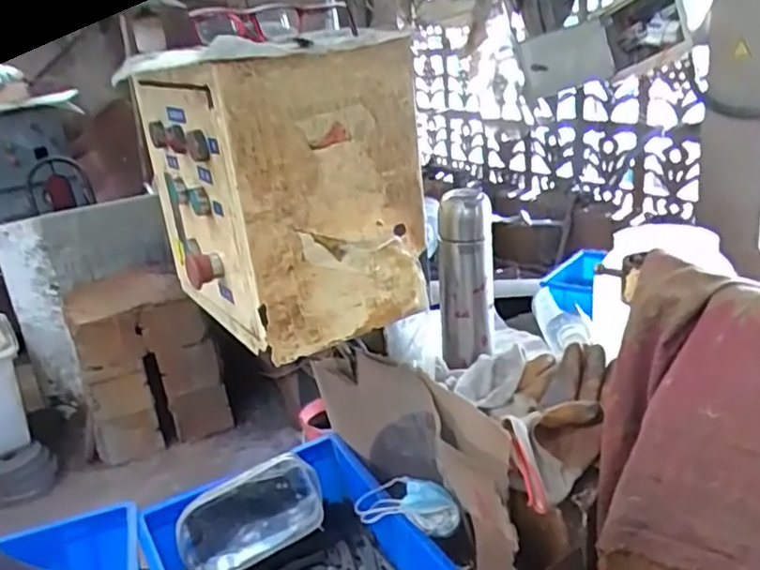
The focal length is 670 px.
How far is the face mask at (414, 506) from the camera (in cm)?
83.1
